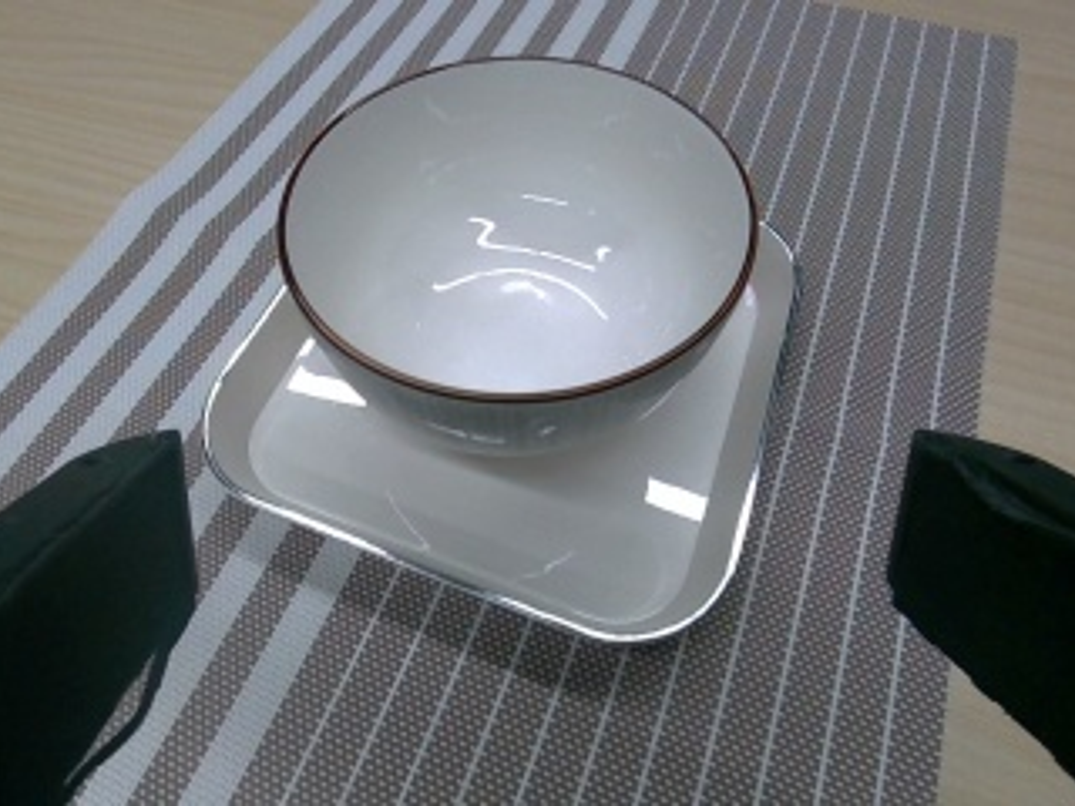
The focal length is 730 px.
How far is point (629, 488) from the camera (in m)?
0.209
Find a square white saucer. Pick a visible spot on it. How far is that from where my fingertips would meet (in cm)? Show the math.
Where the fingertips would meet: pixel (533, 444), depth: about 11.2 cm
Square white saucer: pixel (589, 532), depth: about 20.2 cm
Ahead = object depth - fingertip depth = 20.2 - 11.2 = 9.0 cm
Right of the fingertips: about 2.3 cm
Down from the fingertips: about 3.0 cm
Total distance = sqrt(ahead^2 + right^2 + down^2) = sqrt(9.0^2 + 2.3^2 + 3.0^2) = 9.8 cm
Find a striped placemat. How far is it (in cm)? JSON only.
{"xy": [364, 690], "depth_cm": 18.5}
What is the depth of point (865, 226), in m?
0.260
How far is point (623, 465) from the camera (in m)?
0.213
